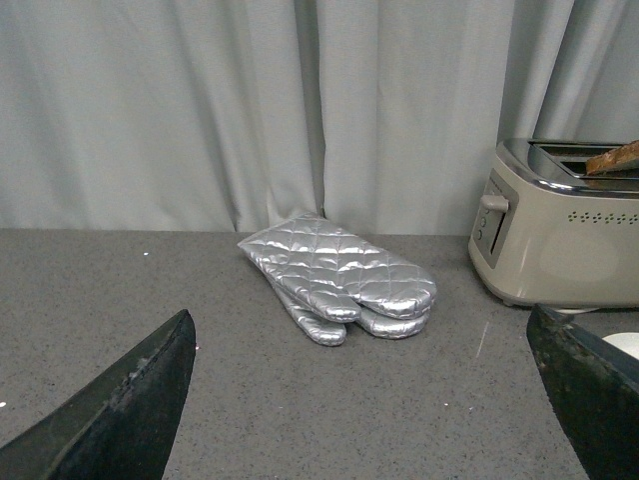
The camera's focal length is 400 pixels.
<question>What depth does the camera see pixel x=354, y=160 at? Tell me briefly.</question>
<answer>From where the picture was taken, pixel x=354, y=160 is about 60.0 cm away.</answer>
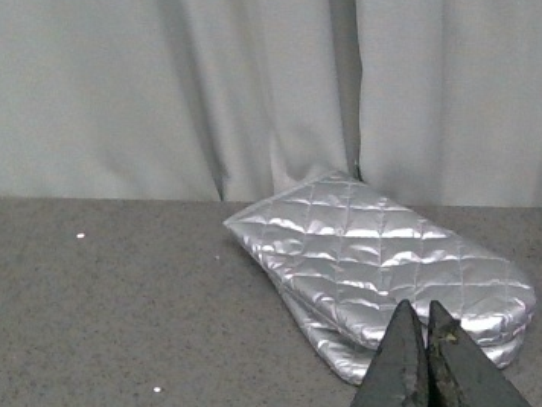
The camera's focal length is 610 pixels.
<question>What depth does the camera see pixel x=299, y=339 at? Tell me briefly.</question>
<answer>From where the picture was taken, pixel x=299, y=339 is about 49.8 cm away.</answer>
